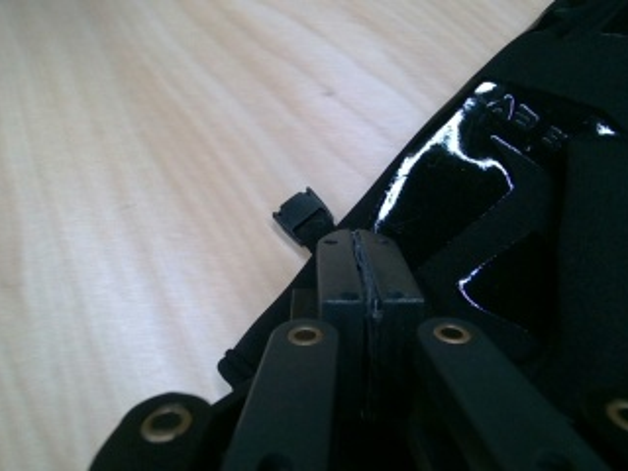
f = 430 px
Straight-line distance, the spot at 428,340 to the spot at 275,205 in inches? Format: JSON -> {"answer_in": 2.8}
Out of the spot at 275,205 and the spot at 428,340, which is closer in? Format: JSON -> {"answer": "spot at 428,340"}
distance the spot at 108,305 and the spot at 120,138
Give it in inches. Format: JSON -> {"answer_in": 2.2}
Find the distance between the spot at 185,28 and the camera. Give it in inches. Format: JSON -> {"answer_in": 6.3}
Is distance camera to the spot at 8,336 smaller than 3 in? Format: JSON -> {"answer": false}
